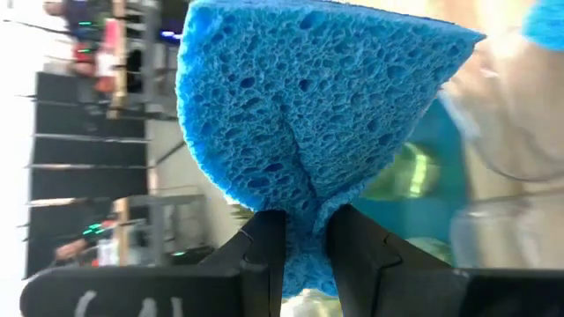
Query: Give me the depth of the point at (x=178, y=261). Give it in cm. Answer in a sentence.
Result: The camera sees the point at (x=178, y=261) at a depth of 265.8 centimetres.
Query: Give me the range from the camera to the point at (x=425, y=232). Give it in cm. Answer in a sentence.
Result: From where the picture was taken, the point at (x=425, y=232) is about 35.8 centimetres away.
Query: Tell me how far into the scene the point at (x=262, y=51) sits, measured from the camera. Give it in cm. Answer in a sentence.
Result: The camera is separated from the point at (x=262, y=51) by 6.3 centimetres.
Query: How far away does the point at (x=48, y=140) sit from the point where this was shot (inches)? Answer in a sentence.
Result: Seen from the camera, the point at (x=48, y=140) lies at a depth of 140.8 inches.
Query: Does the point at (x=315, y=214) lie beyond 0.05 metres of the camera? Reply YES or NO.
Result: YES
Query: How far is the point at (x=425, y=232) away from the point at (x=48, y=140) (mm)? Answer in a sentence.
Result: The point at (x=425, y=232) and the point at (x=48, y=140) are 4528 millimetres apart.
